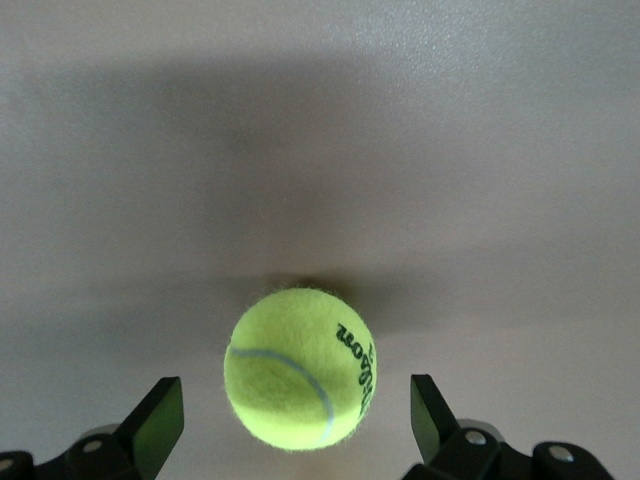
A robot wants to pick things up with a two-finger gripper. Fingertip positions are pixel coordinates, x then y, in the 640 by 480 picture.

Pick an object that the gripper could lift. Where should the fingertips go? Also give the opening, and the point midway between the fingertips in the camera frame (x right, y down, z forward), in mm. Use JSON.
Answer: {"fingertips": [[205, 346], [397, 365]], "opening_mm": 87, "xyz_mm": [-9, 52, 174]}

